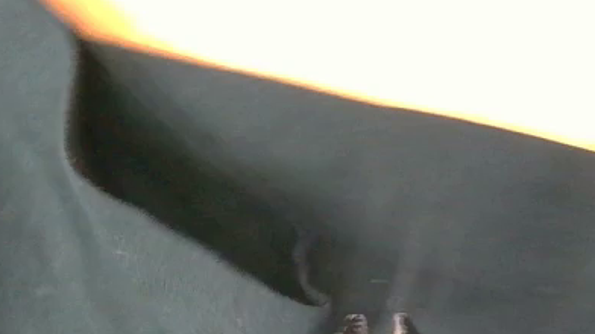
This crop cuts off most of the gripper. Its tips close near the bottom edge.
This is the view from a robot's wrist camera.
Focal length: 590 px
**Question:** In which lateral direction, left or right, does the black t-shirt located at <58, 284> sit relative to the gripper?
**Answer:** left

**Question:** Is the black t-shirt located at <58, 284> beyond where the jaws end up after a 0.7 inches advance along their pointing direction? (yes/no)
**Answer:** yes

